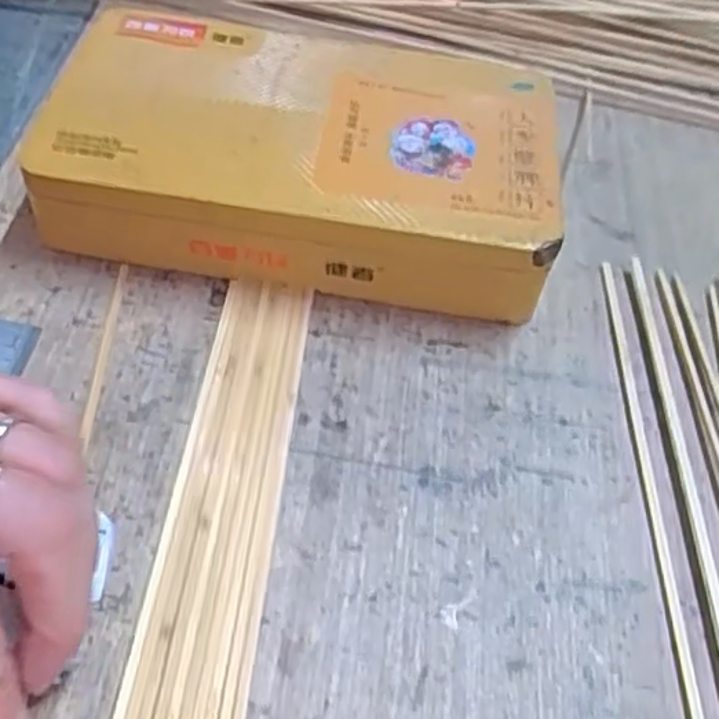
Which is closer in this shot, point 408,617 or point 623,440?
point 408,617

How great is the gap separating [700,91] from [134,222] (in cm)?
27.1

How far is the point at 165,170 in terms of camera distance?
277 mm

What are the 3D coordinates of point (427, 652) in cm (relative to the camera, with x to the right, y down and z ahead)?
(1.8, 7.9, 22.8)

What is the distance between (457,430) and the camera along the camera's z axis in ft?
0.89

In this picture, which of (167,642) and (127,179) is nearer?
(167,642)

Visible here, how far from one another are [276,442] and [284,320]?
47 millimetres

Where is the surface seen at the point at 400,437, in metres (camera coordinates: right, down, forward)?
(0.013, 0.025, 0.268)

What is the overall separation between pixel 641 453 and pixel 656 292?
0.242 feet

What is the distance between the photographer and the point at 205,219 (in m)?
0.28

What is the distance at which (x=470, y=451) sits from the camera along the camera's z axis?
0.27 m

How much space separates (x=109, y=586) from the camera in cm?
23.0

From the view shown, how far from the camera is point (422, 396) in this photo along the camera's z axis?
27.8 cm

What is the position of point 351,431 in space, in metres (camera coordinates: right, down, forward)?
(-0.002, 0.023, 0.267)

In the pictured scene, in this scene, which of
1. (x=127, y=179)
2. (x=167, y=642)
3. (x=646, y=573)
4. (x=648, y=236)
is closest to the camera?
(x=167, y=642)

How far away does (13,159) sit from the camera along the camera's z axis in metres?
0.32

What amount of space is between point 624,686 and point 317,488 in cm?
10.0

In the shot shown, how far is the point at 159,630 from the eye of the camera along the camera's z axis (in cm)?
22.3

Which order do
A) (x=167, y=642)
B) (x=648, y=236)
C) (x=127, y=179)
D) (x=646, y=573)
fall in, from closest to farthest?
1. (x=167, y=642)
2. (x=646, y=573)
3. (x=127, y=179)
4. (x=648, y=236)

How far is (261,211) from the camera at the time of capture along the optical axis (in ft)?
0.89

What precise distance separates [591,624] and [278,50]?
233mm

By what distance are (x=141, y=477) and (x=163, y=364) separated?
4.2 centimetres

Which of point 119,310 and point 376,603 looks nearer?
point 376,603
